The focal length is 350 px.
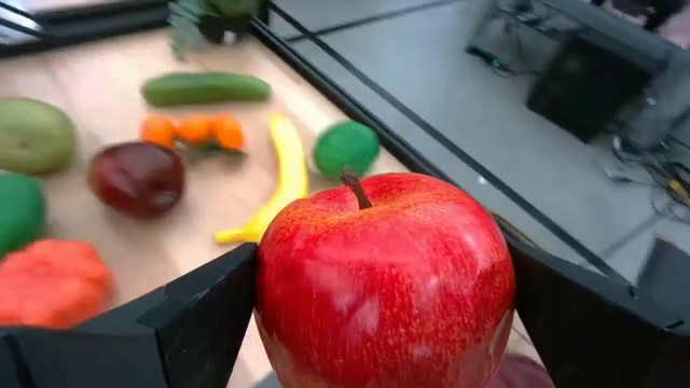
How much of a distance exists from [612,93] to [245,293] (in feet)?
7.869

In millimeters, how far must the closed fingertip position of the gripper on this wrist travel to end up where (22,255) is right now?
297

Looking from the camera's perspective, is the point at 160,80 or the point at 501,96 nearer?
the point at 160,80

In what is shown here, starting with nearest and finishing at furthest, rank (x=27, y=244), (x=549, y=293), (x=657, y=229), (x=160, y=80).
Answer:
(x=549, y=293)
(x=27, y=244)
(x=160, y=80)
(x=657, y=229)

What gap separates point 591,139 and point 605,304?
8.145 ft

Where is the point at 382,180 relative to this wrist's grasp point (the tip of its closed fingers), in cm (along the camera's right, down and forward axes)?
(0.1, -2.3, 0.5)

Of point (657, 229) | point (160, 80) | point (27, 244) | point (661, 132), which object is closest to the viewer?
point (27, 244)

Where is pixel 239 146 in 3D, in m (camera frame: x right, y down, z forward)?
(-0.125, -0.058, 0.409)

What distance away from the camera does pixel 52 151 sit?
346mm

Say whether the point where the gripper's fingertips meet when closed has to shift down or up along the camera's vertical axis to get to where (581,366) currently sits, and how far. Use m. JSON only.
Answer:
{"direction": "down", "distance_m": 0.019}

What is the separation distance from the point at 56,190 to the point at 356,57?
2059 mm

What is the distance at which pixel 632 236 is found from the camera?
5.563 ft

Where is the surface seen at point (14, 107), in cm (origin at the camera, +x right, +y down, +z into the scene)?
(-31.4, -8.3, 32.6)

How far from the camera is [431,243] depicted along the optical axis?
0.265 ft

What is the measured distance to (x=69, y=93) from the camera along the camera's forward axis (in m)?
0.441

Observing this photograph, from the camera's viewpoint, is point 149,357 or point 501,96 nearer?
point 149,357

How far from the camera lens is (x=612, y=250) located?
161.5cm

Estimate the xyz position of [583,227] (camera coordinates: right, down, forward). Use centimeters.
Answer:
(114.8, 15.7, 166.8)

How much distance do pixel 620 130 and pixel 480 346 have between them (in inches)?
104.95

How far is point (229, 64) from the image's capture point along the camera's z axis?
54.0 cm

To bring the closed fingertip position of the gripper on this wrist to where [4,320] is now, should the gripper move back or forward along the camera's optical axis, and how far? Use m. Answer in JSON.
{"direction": "forward", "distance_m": 0.127}

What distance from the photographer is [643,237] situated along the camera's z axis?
1.705m

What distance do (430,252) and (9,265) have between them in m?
0.321

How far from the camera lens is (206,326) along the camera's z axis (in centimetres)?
7.4

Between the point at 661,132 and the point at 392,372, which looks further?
the point at 661,132

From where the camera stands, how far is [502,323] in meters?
0.085

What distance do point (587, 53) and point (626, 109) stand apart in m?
0.413
